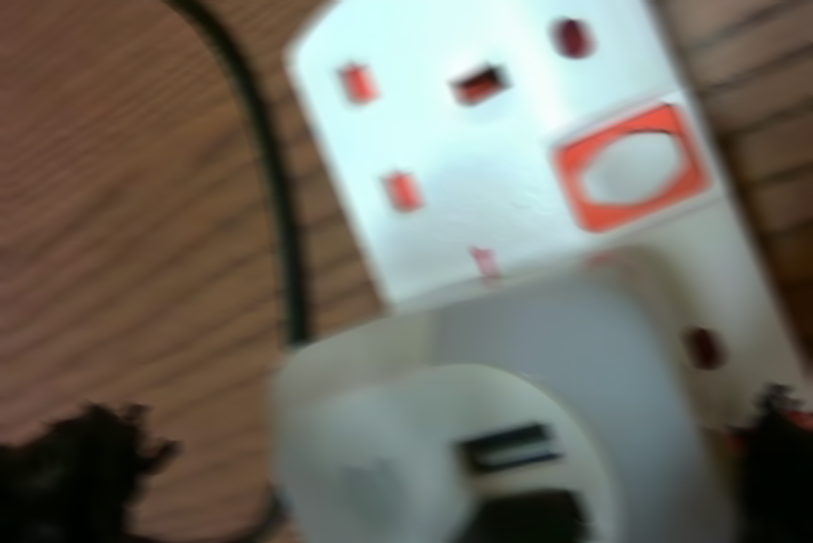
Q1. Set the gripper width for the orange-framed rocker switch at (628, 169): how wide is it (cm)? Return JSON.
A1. {"answer_cm": 2.1}

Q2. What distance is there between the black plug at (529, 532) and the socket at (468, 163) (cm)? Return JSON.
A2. {"answer_cm": 6.1}

